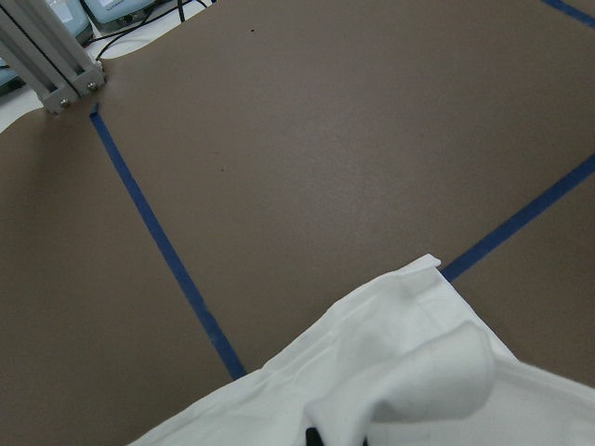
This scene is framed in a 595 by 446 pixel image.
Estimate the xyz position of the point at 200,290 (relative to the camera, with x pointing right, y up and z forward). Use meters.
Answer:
(-0.073, -0.051, 0.321)

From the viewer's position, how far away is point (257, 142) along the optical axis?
14.92 inches

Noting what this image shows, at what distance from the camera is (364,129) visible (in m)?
0.360

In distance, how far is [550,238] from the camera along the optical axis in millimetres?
282

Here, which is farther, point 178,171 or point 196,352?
point 178,171

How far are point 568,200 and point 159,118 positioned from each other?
14.03 inches

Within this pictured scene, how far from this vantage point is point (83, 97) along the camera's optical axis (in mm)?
454

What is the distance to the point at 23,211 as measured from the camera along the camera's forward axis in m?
0.402

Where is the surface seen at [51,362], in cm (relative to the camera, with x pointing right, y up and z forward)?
(-18.4, -10.5, 31.9)

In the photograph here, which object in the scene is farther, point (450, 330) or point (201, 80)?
point (201, 80)

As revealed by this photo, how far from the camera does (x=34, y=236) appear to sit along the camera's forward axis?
38.4 centimetres

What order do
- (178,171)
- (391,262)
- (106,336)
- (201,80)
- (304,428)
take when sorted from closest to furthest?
1. (304,428)
2. (391,262)
3. (106,336)
4. (178,171)
5. (201,80)

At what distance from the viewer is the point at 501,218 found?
29.6cm

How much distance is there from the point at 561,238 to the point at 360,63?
0.227m

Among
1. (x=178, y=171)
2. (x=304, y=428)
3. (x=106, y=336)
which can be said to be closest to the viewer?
(x=304, y=428)

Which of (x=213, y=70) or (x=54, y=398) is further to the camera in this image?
(x=213, y=70)

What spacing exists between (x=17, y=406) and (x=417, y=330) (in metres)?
0.287

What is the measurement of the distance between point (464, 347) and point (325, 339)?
8.7 centimetres

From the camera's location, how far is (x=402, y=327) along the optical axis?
0.888ft

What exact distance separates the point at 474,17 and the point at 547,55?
0.077m

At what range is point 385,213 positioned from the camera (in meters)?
0.318

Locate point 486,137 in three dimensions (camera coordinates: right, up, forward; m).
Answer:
(0.144, 0.064, 0.330)

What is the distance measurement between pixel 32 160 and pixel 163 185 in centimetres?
16.2
